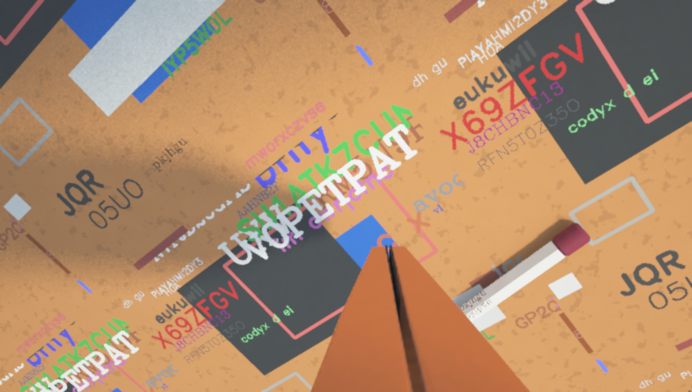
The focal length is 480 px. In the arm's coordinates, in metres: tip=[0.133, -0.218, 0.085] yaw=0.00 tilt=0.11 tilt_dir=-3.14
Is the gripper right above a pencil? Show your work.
Pencil: pixel (526, 270)
Where the gripper would land: (391, 215)
Offset right in the image ≈ 0.052 m
Offset up in the image ≈ -0.017 m
Image right, in the arm's axes = (cos(yaw), sin(yaw)) = (cos(0.00), sin(0.00)) = (1.000, 0.000)
Image up, in the arm's axes = (-sin(yaw), cos(yaw)) = (0.000, 1.000)
Move = offset right × image right + offset up × image up = 0.052 × (1.000, 0.000) + (-0.017) × (0.000, 1.000) = (0.052, -0.017) m
Goal = tip + move = (0.133, -0.218) + (0.052, -0.017) = (0.185, -0.235) m
Distance to move = √(0.052² + (-0.017)²) = 0.055 m
Lined up (within 0.02 m)? 0.055 ≥ 0.02, so no
